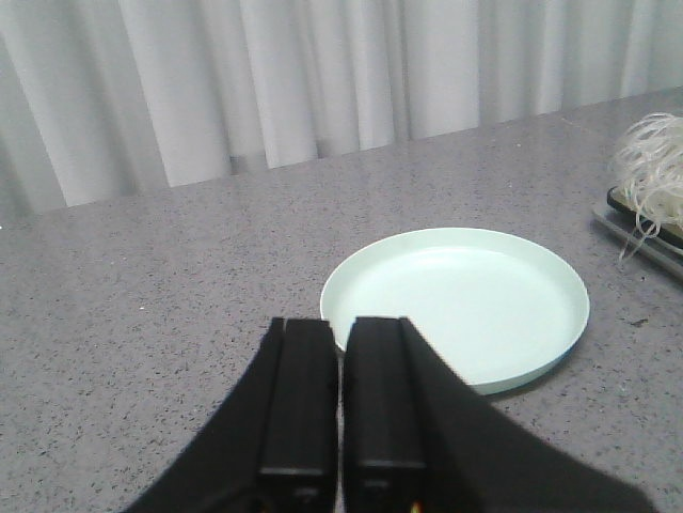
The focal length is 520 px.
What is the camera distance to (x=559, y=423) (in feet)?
0.94

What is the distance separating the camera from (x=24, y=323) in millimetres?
449

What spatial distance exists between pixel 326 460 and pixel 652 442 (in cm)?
26.4

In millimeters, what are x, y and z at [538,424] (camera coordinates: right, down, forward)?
(107, 105, 289)

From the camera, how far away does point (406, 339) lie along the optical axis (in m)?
0.10

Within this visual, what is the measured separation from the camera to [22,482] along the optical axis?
30.0 centimetres

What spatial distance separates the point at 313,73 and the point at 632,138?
1.373 ft

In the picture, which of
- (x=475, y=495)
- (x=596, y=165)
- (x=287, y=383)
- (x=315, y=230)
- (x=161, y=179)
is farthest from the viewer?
(x=161, y=179)

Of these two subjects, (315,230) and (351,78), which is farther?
(351,78)

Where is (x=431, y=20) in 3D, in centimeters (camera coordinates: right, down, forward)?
(11.5, -27.2, 67.7)

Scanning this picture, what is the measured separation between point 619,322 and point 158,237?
439 millimetres

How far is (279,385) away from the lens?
0.09 m

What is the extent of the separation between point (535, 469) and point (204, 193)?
24.71 inches

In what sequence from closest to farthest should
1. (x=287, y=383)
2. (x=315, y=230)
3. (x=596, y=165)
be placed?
(x=287, y=383) → (x=315, y=230) → (x=596, y=165)

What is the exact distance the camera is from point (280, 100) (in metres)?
0.67

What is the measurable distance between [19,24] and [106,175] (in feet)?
0.64

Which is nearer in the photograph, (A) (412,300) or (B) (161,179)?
(A) (412,300)

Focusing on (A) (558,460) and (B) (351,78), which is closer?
(A) (558,460)

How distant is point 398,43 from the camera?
70.7 centimetres

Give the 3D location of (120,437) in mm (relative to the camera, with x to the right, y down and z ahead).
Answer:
(-135, 124, 321)

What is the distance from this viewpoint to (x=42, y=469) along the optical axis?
1.005 ft

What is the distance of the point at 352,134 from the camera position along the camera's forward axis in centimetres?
72.6

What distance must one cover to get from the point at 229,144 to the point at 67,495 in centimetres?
50.6
